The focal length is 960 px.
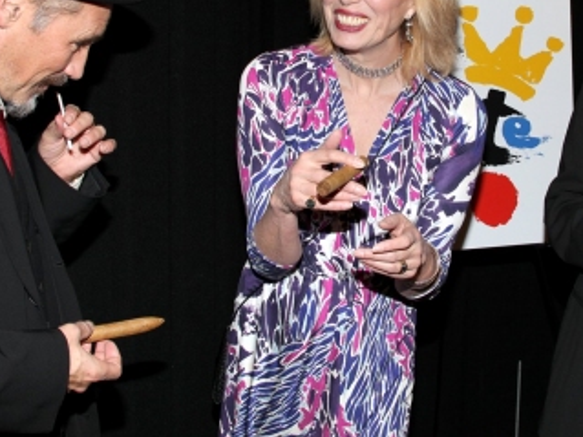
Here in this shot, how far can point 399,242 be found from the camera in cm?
214

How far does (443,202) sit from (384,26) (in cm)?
47

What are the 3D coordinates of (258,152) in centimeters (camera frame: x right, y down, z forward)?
(-8, -16, 232)

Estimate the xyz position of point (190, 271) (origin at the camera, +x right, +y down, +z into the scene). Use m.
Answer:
(-0.35, 0.18, 3.34)

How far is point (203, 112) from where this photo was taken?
3.25 m

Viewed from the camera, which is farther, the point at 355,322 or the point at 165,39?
the point at 165,39

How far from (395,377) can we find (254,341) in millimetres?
370

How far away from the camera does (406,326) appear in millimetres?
2495

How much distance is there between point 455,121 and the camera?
96.4 inches

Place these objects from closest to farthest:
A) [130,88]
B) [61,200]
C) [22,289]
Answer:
[22,289]
[61,200]
[130,88]

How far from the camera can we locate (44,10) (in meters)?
1.87

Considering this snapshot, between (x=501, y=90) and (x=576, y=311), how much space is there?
1.27 m

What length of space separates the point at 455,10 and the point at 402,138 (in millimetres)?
397

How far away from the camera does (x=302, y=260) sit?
2399 millimetres

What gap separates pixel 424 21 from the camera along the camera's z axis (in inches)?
95.7

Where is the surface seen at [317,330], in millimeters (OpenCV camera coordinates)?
(64, 275, 2382)

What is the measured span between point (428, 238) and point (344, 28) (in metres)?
0.57

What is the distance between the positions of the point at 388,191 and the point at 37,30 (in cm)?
94

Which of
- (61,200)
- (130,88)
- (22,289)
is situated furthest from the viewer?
(130,88)

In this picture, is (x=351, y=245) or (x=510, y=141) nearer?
(x=351, y=245)

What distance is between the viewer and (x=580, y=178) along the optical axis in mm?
2546

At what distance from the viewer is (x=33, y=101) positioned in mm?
2025

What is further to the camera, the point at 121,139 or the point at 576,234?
the point at 121,139
